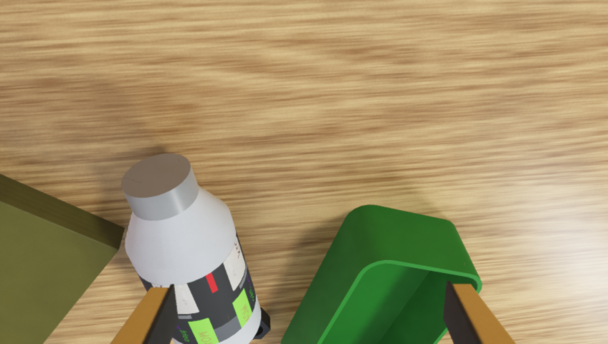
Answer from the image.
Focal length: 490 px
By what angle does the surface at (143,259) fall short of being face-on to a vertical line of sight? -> 43 degrees
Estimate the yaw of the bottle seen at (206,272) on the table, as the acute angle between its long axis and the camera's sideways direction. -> 82 degrees
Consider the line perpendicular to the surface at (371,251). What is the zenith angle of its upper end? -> 90 degrees
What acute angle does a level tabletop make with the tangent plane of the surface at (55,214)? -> 90 degrees
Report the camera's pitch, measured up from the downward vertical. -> 38 degrees
